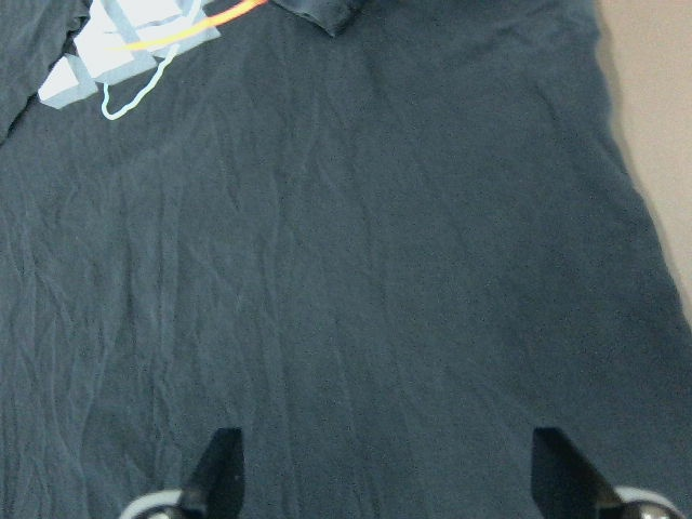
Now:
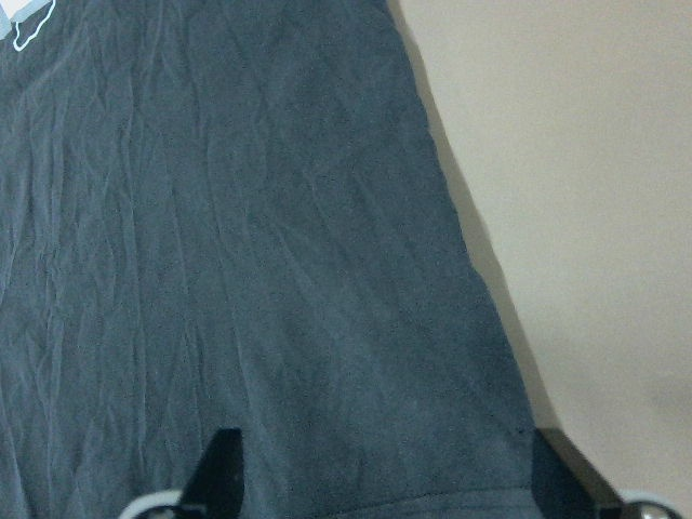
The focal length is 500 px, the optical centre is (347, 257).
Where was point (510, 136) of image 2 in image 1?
out of view
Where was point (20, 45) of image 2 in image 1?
[111, 113]
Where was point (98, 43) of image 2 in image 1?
[226, 131]
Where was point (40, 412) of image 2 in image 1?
out of view
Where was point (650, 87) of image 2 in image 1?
out of view
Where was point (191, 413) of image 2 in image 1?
out of view
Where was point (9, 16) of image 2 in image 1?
[92, 75]
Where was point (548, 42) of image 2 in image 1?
out of view
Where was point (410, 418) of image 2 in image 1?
out of view
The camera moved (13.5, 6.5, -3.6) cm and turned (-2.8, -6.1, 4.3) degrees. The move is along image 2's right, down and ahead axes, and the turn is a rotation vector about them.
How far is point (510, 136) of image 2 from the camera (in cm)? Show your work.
Same point in image 1: out of view, so can't triangulate
Estimated depth ≈ 21.0 cm
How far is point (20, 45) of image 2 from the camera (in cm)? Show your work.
Same point in image 1: (111, 113)
Lens distortion: small
With the camera's turn undone = (111, 113) rotated by (2.8, 6.1, -4.3) degrees = (160, 109)
Parallax in x = 160 − 20 = 140 px
Pixels from centre = 160 − 347 = -187 px
Depth = (focal length × move right − pixels from centre × move ahead) / parallax = (500 × 13.5 − (-187) × (-3.6)) / 140 = (6750 − 673.2) / 140 = 6076.8 / 140 = 43.4 cm
